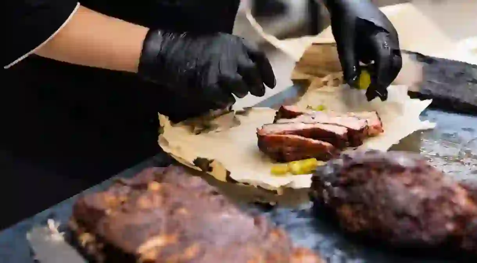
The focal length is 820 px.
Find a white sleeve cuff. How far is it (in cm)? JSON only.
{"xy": [45, 41], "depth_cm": 102.2}
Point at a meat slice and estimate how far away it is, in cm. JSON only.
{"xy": [334, 119], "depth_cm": 115.6}
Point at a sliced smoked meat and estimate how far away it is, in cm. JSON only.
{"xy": [309, 132], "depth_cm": 111.5}
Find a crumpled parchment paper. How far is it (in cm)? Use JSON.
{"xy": [241, 139], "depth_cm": 118.4}
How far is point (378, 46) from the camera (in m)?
1.248
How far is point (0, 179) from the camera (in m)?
1.132
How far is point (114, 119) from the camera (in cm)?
117.0
